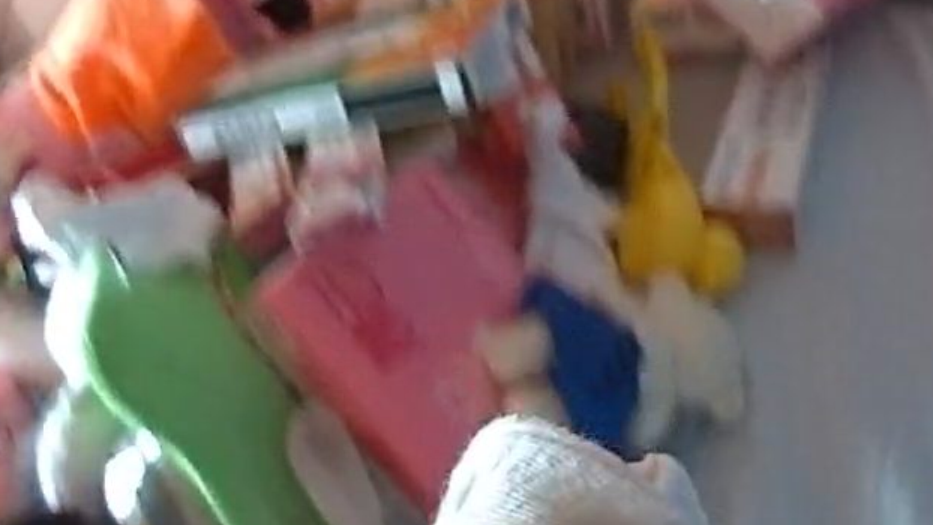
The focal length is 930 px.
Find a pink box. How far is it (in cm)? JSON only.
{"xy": [381, 312], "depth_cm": 34.8}
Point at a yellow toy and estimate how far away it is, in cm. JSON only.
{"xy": [665, 231], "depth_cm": 45.1}
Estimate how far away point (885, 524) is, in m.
0.360
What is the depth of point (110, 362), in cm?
31.1
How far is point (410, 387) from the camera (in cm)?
34.7
